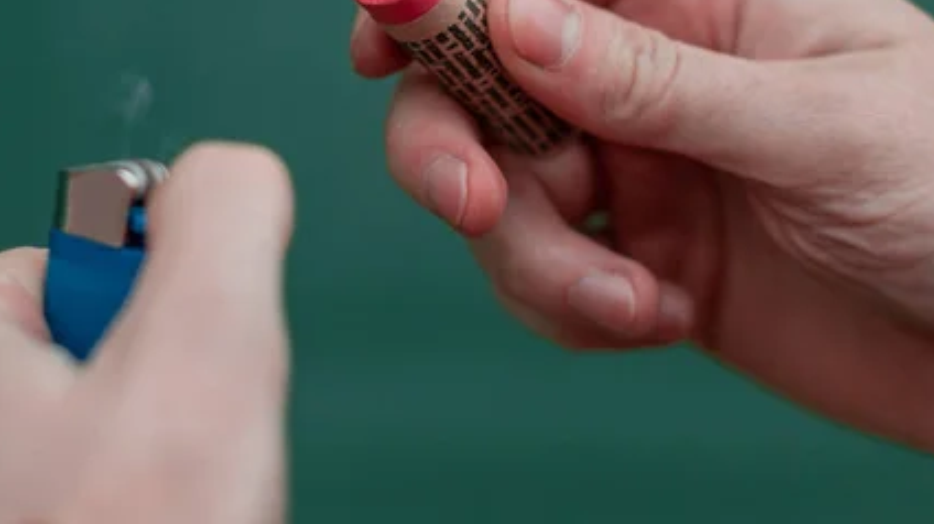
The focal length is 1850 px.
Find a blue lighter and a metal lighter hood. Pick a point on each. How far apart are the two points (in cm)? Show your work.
Blue lighter: at (95, 247), depth ≈ 34.2 cm
Metal lighter hood: at (104, 199), depth ≈ 34.1 cm
Difference in the image plane ≈ 0.9 cm
Depth difference = 34.2 - 34.1 = 0.1 cm
Distance = sqrt(difference in the image plane^2 + depth difference^2) = sqrt(0.9^2 + 0.1^2) = 0.9 cm
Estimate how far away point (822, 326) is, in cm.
48.8
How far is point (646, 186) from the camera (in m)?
0.49
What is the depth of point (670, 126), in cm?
42.2
